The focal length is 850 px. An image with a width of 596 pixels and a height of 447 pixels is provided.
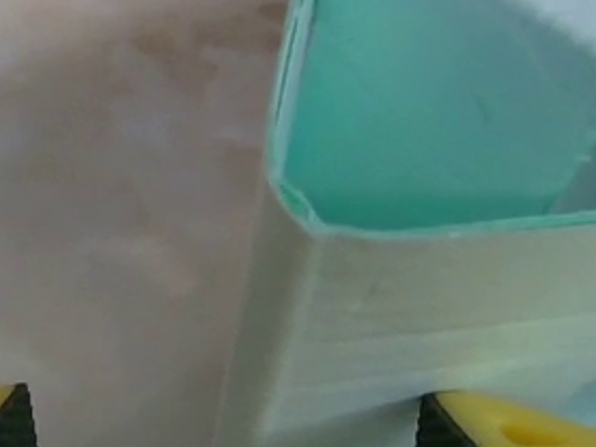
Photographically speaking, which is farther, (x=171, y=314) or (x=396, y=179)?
(x=171, y=314)

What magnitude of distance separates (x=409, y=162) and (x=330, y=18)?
0.018 meters

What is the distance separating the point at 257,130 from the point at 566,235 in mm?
123

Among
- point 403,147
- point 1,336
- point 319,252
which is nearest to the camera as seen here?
point 319,252

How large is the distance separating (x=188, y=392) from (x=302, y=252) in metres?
0.095

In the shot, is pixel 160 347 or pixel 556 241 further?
pixel 160 347

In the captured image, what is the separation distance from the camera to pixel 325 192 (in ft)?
0.340

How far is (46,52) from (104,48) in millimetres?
14

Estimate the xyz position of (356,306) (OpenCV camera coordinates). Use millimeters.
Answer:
(5, 7, 79)

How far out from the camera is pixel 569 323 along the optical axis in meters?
0.092

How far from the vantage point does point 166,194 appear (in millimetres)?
179

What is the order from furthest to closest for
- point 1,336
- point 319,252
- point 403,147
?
point 1,336
point 403,147
point 319,252

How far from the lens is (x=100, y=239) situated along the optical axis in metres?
0.169

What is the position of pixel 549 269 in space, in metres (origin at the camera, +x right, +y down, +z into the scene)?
(0.023, 0.004, 0.083)

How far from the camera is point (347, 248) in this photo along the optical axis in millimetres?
72

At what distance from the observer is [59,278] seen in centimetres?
16.3

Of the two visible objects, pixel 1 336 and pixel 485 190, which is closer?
pixel 485 190

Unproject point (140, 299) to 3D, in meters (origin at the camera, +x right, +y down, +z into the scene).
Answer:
(-0.031, 0.015, 0.166)

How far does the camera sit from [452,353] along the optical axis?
91 millimetres

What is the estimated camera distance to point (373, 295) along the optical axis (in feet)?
0.256

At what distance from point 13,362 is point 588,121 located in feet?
0.366

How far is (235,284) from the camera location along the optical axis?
173 mm
